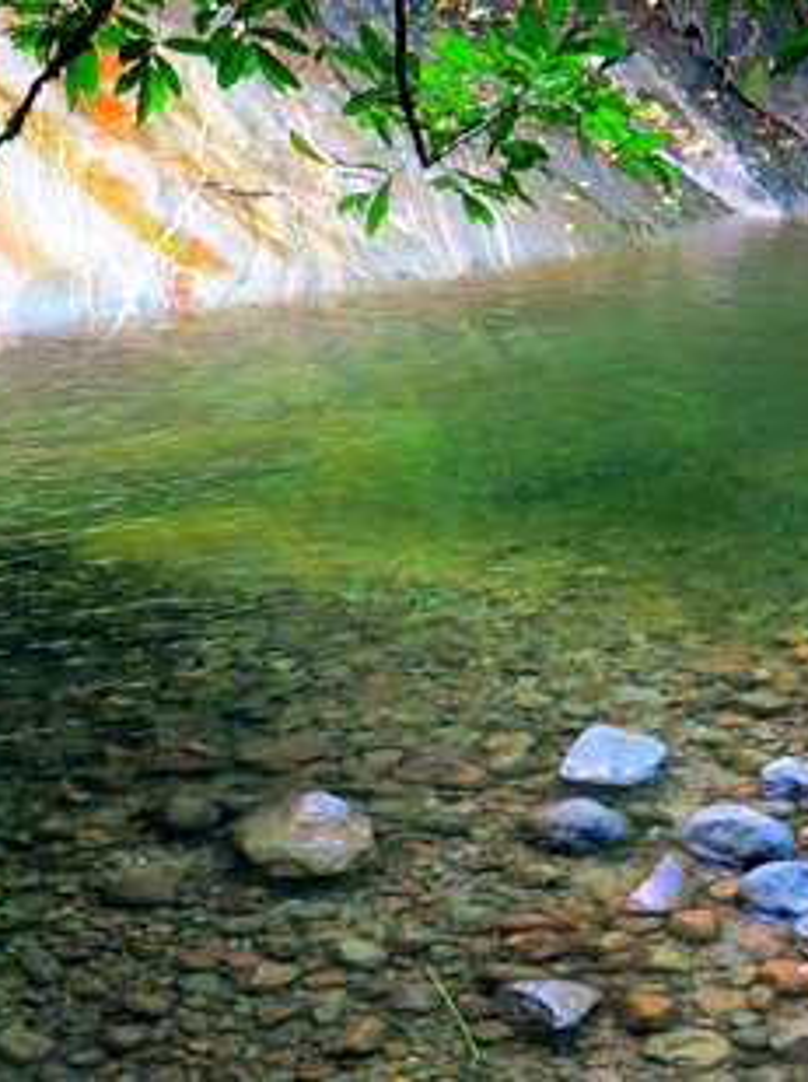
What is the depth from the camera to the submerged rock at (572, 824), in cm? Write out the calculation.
Edge pixels: (526, 824), (629, 824)
Real span across the line of sight ~ 26.0 cm
Span in the image = 629 - 526 = 103 px
Focal length ~ 1750 px
Depth = focal length * real span / span in the image = 1750 * 26.0 / 103 = 441.7 cm
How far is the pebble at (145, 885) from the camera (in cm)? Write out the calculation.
Edge pixels: (100, 887), (179, 887)
Real span across the line of sight ~ 18.5 cm
Span in the image = 179 - 100 = 79 px
Depth = focal length * real span / span in the image = 1750 * 18.5 / 79 = 409.8 cm
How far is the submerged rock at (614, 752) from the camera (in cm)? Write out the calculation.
Edge pixels: (565, 751), (666, 761)
Real span across the line of sight ~ 27.5 cm
Span in the image = sqrt((666 - 565)**2 + (761 - 751)**2) = 101 px
Depth = focal length * real span / span in the image = 1750 * 27.5 / 101 = 476.5 cm
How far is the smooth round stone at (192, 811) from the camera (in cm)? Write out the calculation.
Edge pixels: (160, 813), (224, 813)
Real span across the line of sight ~ 16.2 cm
Span in the image = 224 - 160 = 64 px
Depth = focal length * real span / span in the image = 1750 * 16.2 / 64 = 443.0 cm
